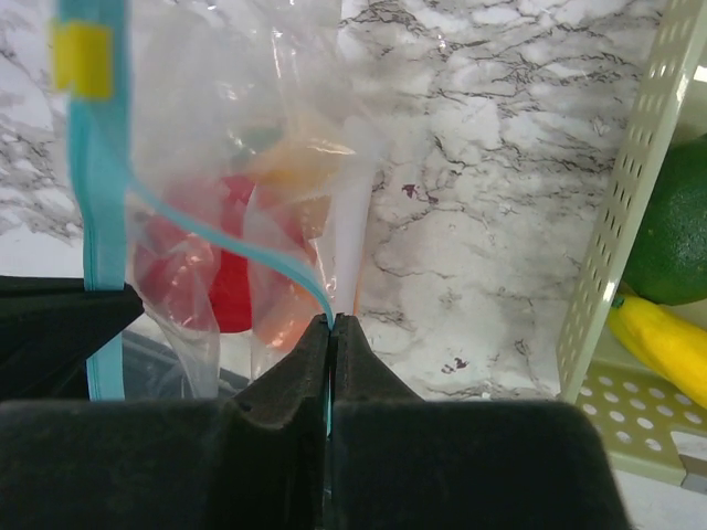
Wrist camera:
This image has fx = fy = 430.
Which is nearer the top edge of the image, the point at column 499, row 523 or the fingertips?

The fingertips.

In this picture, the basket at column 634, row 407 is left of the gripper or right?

right

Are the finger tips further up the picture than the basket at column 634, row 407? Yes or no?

Yes.

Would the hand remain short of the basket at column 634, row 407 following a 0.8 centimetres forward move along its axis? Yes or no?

Yes.

